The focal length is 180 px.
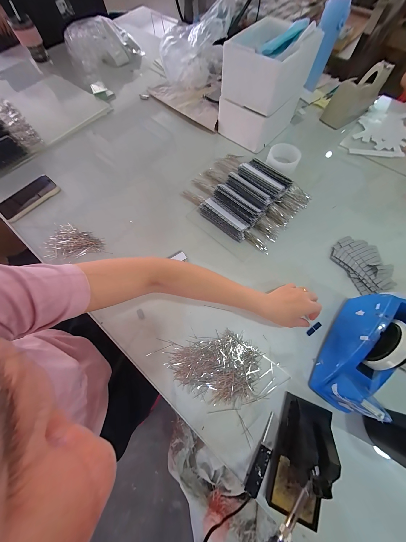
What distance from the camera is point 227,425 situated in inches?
13.08

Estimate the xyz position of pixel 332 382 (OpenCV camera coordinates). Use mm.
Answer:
(227, 196, 317)

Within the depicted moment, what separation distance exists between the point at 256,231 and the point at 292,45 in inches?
18.04

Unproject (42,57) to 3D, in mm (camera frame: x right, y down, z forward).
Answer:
(-674, -896, 757)

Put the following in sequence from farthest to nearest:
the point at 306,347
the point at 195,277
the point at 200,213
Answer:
the point at 200,213 → the point at 306,347 → the point at 195,277

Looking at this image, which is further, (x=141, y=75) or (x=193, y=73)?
(x=141, y=75)

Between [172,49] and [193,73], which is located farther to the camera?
[193,73]

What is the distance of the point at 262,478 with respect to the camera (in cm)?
30.1

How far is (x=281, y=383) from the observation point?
0.349 meters

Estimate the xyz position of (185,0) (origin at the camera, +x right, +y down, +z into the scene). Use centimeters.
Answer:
(-12.6, -192.9, 128.8)

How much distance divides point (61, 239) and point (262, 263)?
0.520 metres

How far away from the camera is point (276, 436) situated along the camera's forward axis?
0.322m

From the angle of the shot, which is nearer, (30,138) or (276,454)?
(276,454)

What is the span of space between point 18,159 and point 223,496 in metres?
1.204

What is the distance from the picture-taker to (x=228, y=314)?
398 mm

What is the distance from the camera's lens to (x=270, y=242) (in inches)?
18.54

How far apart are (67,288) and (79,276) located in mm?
18

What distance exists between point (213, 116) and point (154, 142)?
0.300m

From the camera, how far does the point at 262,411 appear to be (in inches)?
13.12

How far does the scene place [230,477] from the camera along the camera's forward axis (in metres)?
0.573

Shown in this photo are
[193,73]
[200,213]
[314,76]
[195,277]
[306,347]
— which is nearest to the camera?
[195,277]

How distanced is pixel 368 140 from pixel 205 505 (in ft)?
4.146

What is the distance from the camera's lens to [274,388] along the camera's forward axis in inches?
13.62
